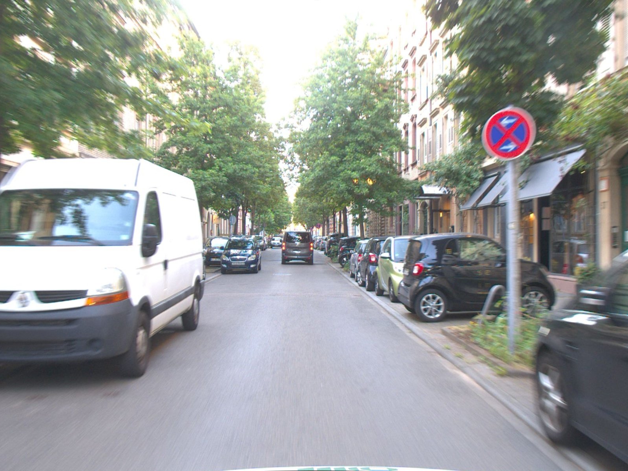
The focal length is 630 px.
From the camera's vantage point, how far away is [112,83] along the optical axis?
926 centimetres

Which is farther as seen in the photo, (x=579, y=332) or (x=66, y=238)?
(x=66, y=238)

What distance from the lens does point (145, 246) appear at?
699 centimetres

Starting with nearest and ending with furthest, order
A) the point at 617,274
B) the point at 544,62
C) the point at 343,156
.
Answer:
the point at 617,274 → the point at 544,62 → the point at 343,156

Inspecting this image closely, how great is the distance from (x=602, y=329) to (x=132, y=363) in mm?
4639

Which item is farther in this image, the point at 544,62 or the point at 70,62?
the point at 70,62

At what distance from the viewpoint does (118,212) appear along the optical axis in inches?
326

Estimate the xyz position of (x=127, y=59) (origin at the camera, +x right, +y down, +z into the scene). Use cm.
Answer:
(-254, -229, 863)

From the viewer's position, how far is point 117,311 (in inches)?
250

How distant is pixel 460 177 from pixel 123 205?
16.5 metres

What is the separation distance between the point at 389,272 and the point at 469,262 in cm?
440

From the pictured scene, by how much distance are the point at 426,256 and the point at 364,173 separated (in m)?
15.6

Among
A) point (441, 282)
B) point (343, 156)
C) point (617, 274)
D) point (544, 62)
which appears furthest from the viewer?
point (343, 156)

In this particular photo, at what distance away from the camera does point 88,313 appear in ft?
20.4

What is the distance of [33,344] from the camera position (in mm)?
6113

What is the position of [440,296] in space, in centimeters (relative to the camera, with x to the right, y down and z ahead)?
(229, 104, 1144)

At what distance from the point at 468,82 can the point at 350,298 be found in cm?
840

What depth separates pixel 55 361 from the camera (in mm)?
6203

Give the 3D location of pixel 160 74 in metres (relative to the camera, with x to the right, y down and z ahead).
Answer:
(-2.52, -2.51, 10.38)

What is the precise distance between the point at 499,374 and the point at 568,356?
274 cm

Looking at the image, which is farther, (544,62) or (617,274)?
(544,62)

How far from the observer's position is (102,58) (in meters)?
8.79

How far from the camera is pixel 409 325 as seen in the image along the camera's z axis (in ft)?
37.4
